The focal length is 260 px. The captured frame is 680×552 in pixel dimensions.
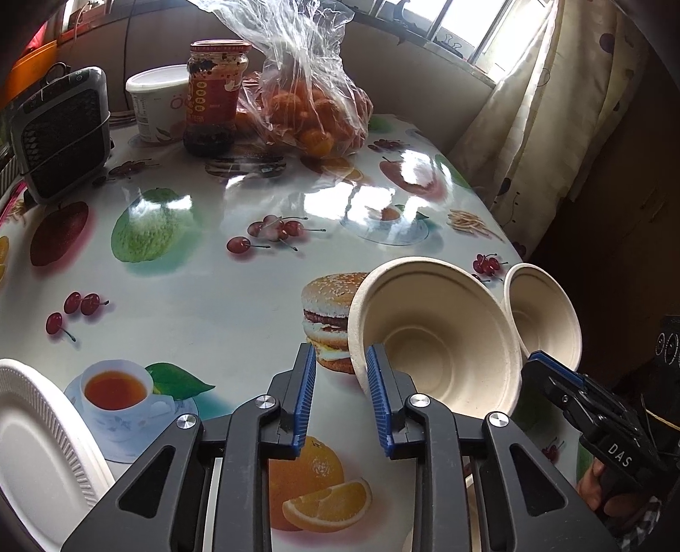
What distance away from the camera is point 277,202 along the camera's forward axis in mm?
240

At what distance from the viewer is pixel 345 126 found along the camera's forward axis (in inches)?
11.29

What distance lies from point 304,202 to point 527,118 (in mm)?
468

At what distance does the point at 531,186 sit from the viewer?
408 mm

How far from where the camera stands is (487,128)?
1.684 ft

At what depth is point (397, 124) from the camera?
1.486 ft

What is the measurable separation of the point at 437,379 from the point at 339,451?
9.0cm

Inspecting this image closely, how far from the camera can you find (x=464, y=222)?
0.323m

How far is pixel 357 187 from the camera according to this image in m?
0.297

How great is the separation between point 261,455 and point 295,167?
0.939 ft

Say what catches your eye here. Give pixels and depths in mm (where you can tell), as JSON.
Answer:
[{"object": "worktop", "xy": [190, 297], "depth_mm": 161}, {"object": "white foam plate", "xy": [36, 442]}]

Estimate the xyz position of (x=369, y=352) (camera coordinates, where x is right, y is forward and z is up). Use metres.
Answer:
(0.013, 0.114, -0.034)

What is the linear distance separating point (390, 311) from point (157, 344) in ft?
0.523

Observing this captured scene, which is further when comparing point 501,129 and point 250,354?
point 501,129

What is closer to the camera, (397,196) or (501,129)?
(397,196)

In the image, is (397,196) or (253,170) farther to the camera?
(397,196)

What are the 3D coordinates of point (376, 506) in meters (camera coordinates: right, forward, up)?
(0.024, 0.118, -0.147)

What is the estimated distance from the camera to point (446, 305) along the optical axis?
0.622 ft
